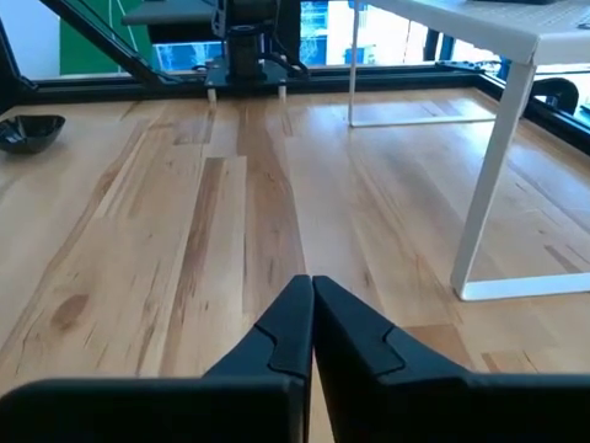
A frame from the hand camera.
point (146, 129) depth (from camera) - 51.0 centimetres
far object point (268, 286) vs point (570, 214) - Point (570, 214)
measured distance point (432, 25) to point (339, 279) - 17.6 centimetres
point (432, 25) vs point (71, 91) nearer - Point (432, 25)
